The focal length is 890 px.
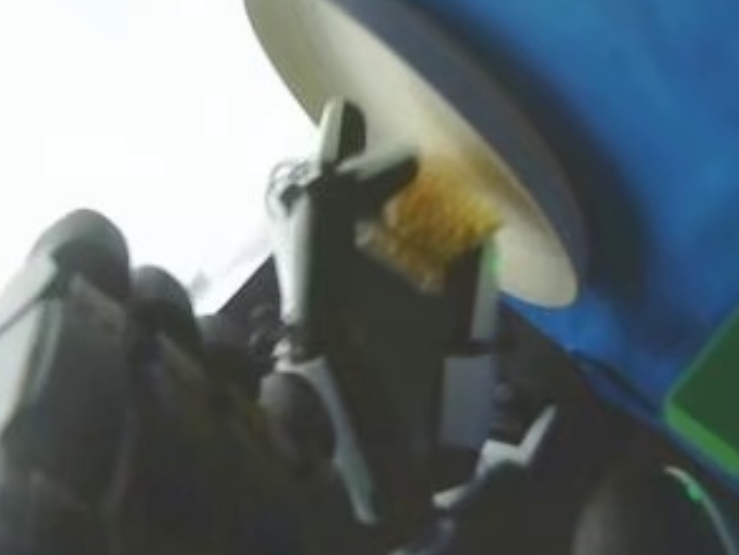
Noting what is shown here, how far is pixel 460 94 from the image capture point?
26.4 cm

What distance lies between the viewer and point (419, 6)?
27.3 cm

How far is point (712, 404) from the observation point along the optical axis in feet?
0.678

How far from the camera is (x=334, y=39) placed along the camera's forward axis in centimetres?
37.9
